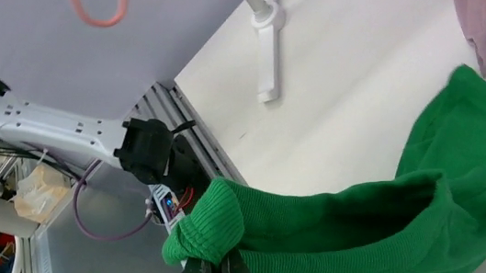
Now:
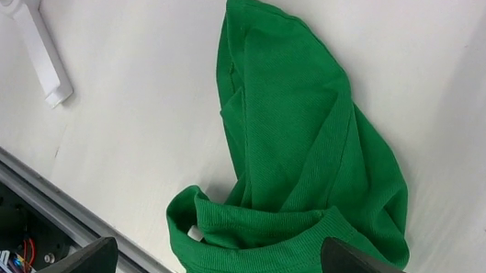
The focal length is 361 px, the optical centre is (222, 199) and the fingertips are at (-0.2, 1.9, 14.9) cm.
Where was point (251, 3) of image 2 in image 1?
[475, 79]
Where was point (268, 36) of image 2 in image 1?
[476, 108]
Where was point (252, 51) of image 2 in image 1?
[456, 114]
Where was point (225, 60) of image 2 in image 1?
[429, 114]
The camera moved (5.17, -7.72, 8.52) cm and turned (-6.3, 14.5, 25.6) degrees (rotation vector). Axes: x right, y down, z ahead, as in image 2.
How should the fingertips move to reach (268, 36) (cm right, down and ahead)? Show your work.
In image 1: (476, 108)
Lens distortion: small, but there's too little parallax to triangulate reliably
Depth by eye ≈ 32.0 cm
Right of the camera ≈ 4.1 cm
Down from the camera ≈ -14.6 cm
From the fingertips = (right, down, depth) − fingertips = (4.1, -14.6, 32.0) − (-0.2, 1.9, 14.9) = (4.3, -16.5, 17.1) cm
Between the fingers? no
